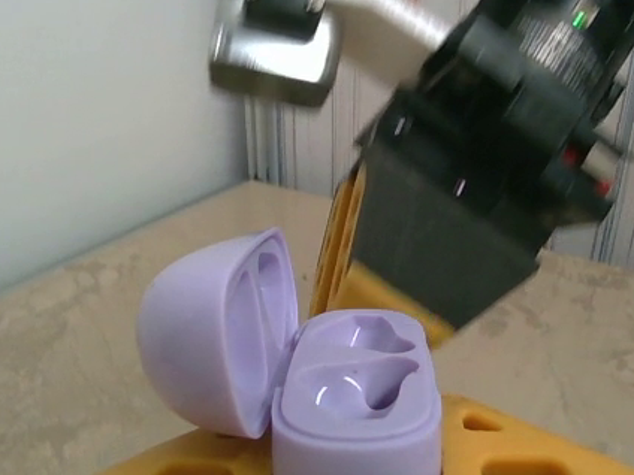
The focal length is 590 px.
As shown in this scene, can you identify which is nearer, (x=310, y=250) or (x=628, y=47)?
(x=628, y=47)

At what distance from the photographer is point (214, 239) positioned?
76.0cm

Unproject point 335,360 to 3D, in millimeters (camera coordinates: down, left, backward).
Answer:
(16, -3, -78)

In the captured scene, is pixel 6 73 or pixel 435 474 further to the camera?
pixel 6 73

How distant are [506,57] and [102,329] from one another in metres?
0.52

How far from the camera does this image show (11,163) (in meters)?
0.72

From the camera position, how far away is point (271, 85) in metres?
0.19

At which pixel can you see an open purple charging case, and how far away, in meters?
(361,450), 0.063 meters

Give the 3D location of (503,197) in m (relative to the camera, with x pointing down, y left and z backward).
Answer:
(-0.012, -0.057, -0.174)

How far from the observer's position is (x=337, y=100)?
0.90m

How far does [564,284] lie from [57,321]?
0.54 metres

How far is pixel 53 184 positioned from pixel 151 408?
0.41 meters

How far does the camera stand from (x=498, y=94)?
0.16 meters

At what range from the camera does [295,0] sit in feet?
0.58

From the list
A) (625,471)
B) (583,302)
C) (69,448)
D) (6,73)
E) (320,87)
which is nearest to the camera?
(625,471)

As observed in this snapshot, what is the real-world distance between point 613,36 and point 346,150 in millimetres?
741

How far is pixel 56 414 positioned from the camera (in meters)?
0.48

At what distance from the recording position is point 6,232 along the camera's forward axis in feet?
2.43
